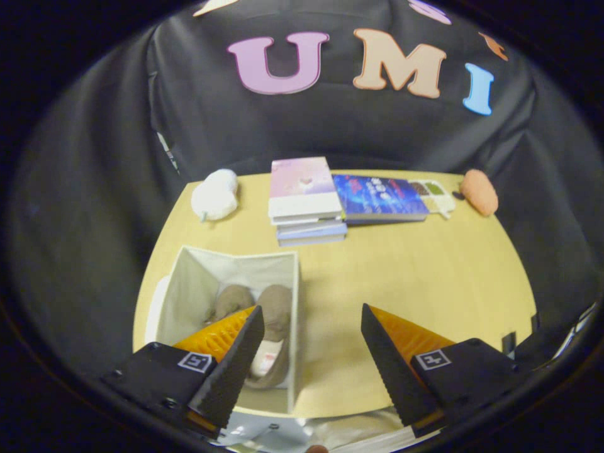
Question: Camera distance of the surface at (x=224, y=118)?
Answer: 0.631 meters

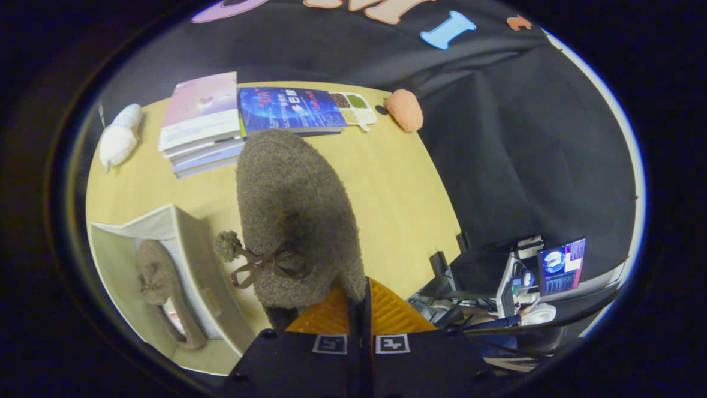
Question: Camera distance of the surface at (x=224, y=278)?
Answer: 0.266 meters

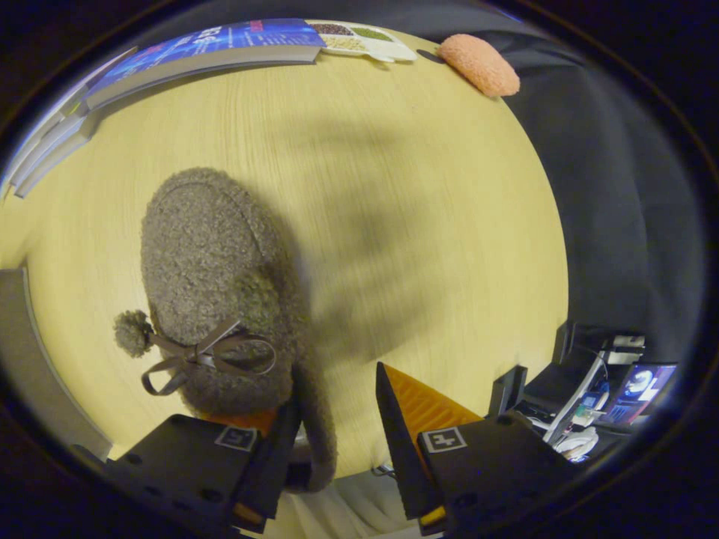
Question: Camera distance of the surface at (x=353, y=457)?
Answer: 0.174 meters

